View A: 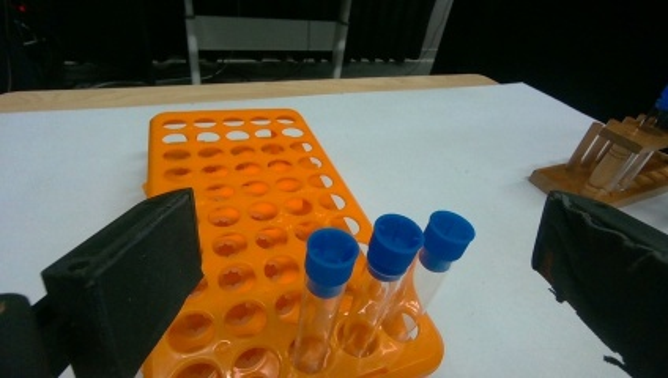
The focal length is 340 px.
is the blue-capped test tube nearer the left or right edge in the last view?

right

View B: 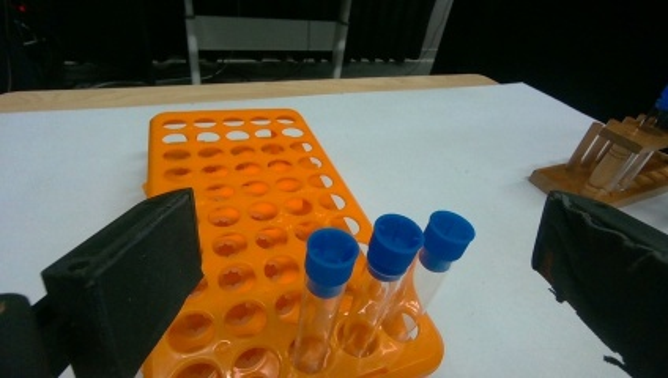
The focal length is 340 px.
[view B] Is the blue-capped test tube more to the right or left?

right

